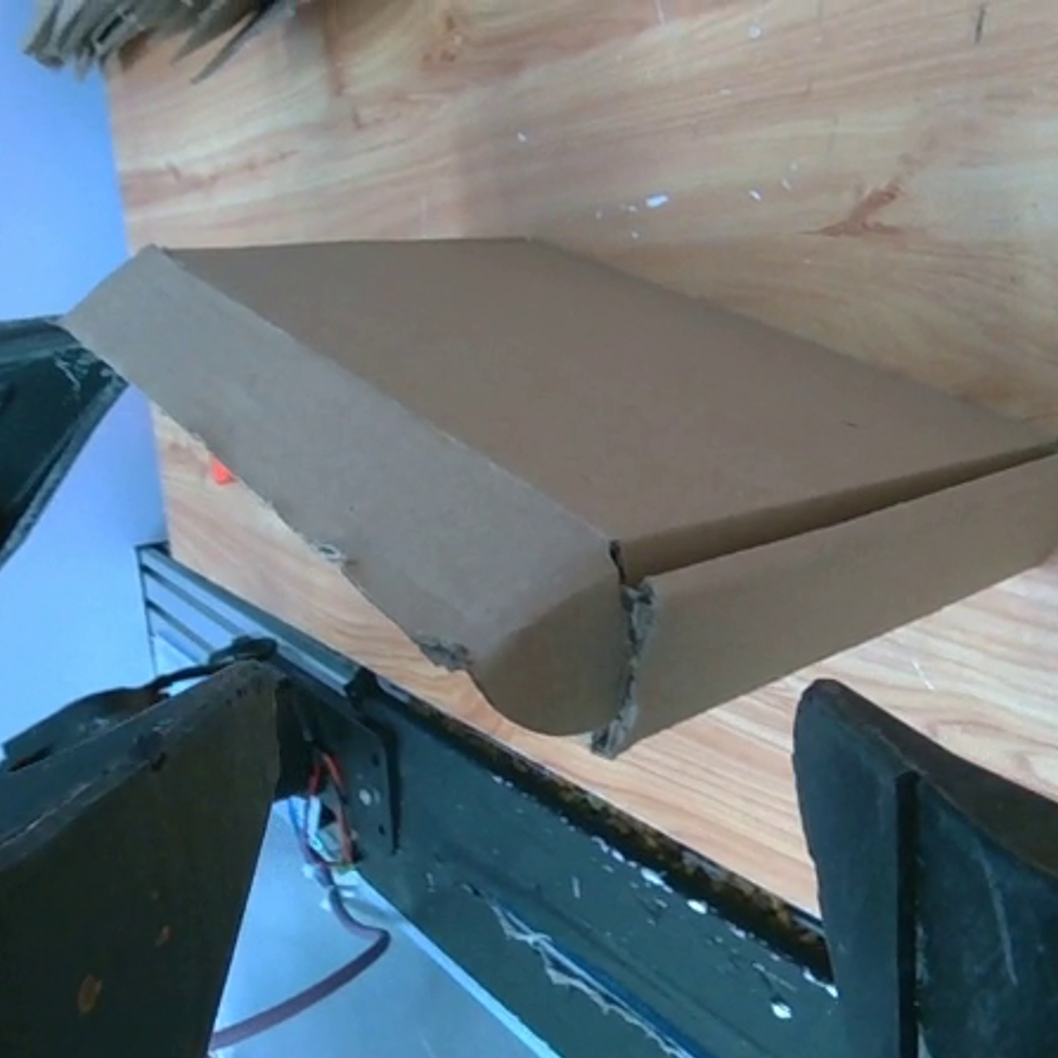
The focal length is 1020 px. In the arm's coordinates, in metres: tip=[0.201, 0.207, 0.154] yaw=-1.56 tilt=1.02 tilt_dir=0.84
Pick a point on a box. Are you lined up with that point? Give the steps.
Box: at (637, 498)
Going straight down, the gripper lands at: (1021, 536)
Error right in the image ~ -0.002 m
Error up in the image ~ 0.024 m
Image right, in the arm's axes = (cos(yaw), sin(yaw)) = (cos(-1.56), sin(-1.56)) = (0.011, -1.000)
Image up, in the arm's axes = (-sin(yaw), cos(yaw)) = (1.000, 0.011)
Move = error right * image right + error up * image up = -0.002 * (0.011, -1.000) + 0.024 * (1.000, 0.011) = (0.024, 0.002) m
New position = tip + move = (0.201, 0.207) + (0.024, 0.002) = (0.225, 0.209) m
Length of the move = sqrt(0.024**2 + 0.002**2) = 0.024 m
Lined up (within 0.02 m)? 0.024 >= 0.02, so no
